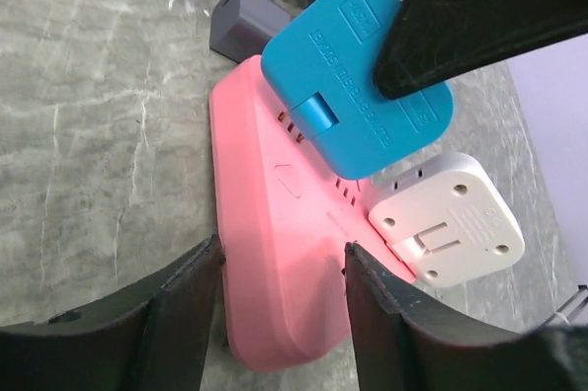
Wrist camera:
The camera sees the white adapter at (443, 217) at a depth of 178 millimeters.
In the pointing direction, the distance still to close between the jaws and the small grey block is 102 millimeters.
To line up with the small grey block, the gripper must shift left.
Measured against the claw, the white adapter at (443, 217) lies right.
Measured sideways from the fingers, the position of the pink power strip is 3 millimeters right.
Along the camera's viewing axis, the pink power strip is 147 millimeters out.
